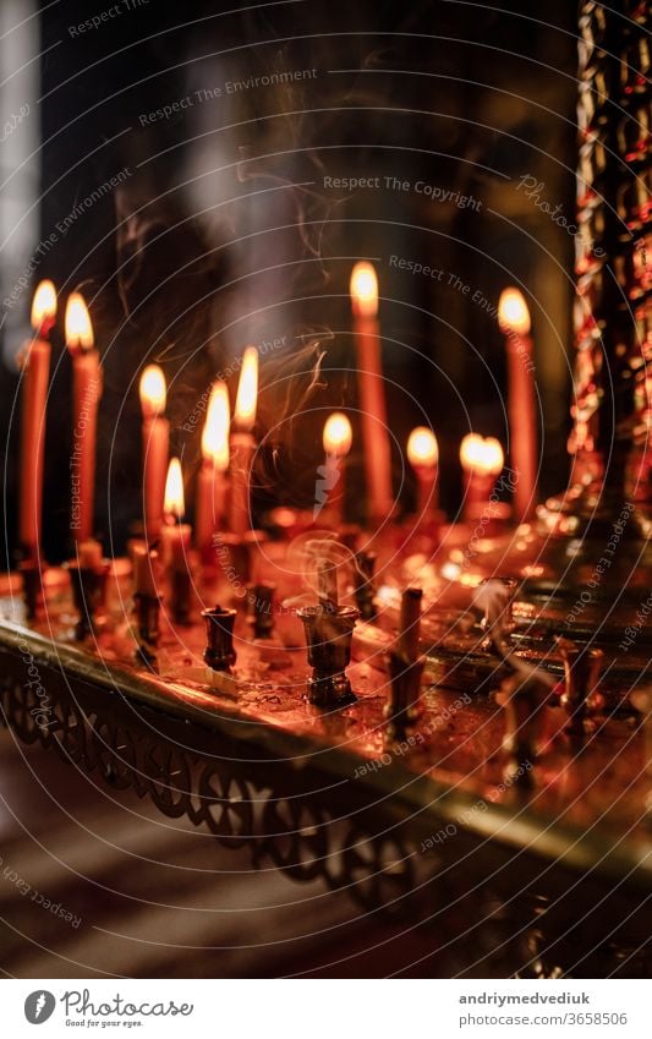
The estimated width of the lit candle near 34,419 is 0.9cm.
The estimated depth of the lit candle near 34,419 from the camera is 44.6cm.
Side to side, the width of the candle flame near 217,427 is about 0.9cm.
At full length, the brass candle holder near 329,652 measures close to 3.0cm.
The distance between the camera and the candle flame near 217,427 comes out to 45.0cm.
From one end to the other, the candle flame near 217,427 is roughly 3.4cm.
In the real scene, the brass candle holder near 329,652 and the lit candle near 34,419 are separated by 16.6cm, point to point.
